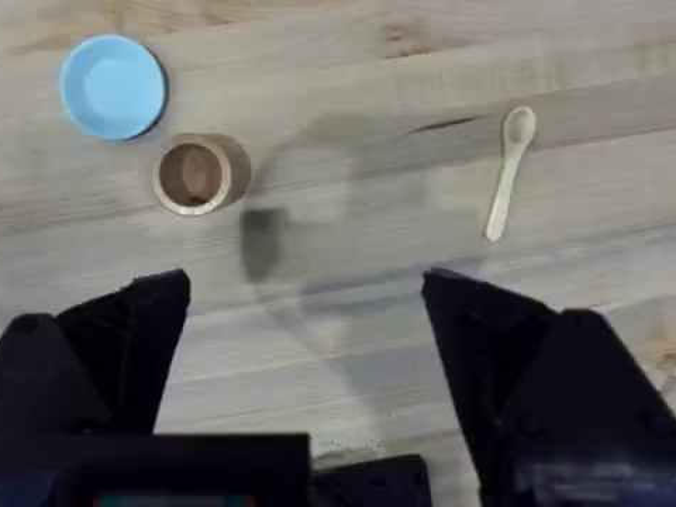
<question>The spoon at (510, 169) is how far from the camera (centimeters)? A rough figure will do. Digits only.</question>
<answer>43</answer>
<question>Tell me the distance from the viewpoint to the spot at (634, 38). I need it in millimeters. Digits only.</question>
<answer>433</answer>
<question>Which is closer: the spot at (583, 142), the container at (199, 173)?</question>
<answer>container at (199, 173)</answer>
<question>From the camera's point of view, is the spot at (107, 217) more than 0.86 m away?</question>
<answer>No.</answer>
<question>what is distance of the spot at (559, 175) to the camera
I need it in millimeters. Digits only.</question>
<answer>442</answer>
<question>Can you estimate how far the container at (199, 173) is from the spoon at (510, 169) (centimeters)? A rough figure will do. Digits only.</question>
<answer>25</answer>
